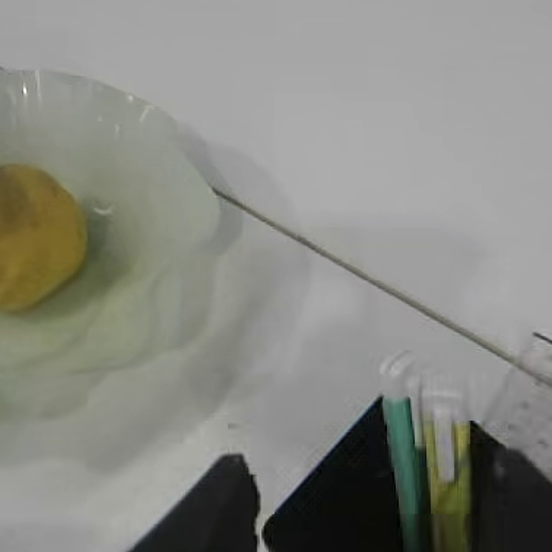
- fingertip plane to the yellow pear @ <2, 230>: 22 cm
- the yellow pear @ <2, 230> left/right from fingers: left 16 cm
